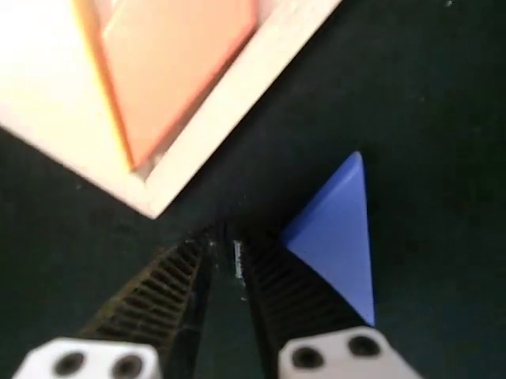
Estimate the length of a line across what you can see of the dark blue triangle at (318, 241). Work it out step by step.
Real size ≈ 2.7 cm
Edge pixels: (282, 244), (368, 238)
Size in the image = sqrt((368 - 282)^2 + (244 - 238)^2) = 86 px
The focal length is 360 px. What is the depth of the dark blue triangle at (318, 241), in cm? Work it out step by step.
Depth = focal length * real size / size in the image = 360 * 2.7 / 86 = 11.3 cm
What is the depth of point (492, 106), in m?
0.10
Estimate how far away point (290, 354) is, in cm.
7.3
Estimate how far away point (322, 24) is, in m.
0.09
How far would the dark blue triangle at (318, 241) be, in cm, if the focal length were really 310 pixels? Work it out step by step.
Depth = focal length * real size / size in the image = 310 * 2.7 / 86 = 9.7 cm
